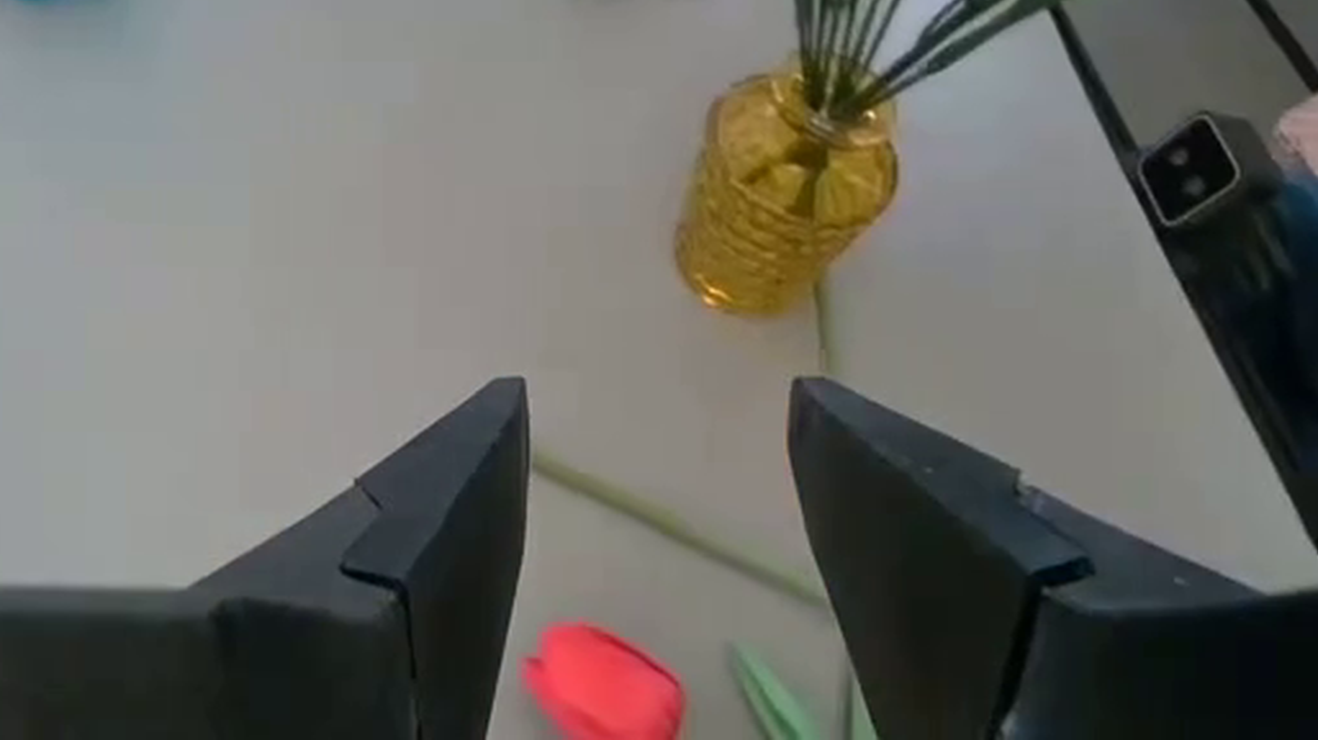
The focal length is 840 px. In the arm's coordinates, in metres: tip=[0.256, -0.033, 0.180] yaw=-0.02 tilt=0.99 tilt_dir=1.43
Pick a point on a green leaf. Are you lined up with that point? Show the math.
Green leaf: at (774, 702)
Where the gripper would land if lowered straight down: (517, 680)
Offset right in the image ≈ 0.082 m
Offset up in the image ≈ -0.001 m
Image right, in the arm's axes = (cos(yaw), sin(yaw)) = (cos(-0.02), sin(-0.02)) = (1.000, -0.020)
Image up, in the arm's axes = (-sin(yaw), cos(yaw)) = (0.020, 1.000)
Move = offset right * image right + offset up * image up = 0.082 * (1.000, -0.020) + (-0.001) * (0.020, 1.000) = (0.082, -0.003) m
Target = tip + move = (0.256, -0.033) + (0.082, -0.003) = (0.338, -0.036) m
Distance to move = sqrt(0.082^2 + (-0.003)^2) = 0.082 m
Lined up (within 0.02 m)? 0.082 >= 0.02, so no
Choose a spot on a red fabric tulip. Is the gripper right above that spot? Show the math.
Red fabric tulip: at (610, 697)
Where the gripper would land if lowered straight down: (517, 680)
Offset right in the image ≈ 0.024 m
Offset up in the image ≈ -0.006 m
Image right, in the arm's axes = (cos(yaw), sin(yaw)) = (cos(-0.02), sin(-0.02)) = (1.000, -0.020)
Image up, in the arm's axes = (-sin(yaw), cos(yaw)) = (0.020, 1.000)
Move = offset right * image right + offset up * image up = 0.024 * (1.000, -0.020) + (-0.006) * (0.020, 1.000) = (0.024, -0.006) m
Target = tip + move = (0.256, -0.033) + (0.024, -0.006) = (0.280, -0.039) m
Distance to move = sqrt(0.024^2 + (-0.006)^2) = 0.025 m
Lined up (within 0.02 m)? 0.025 >= 0.02, so no
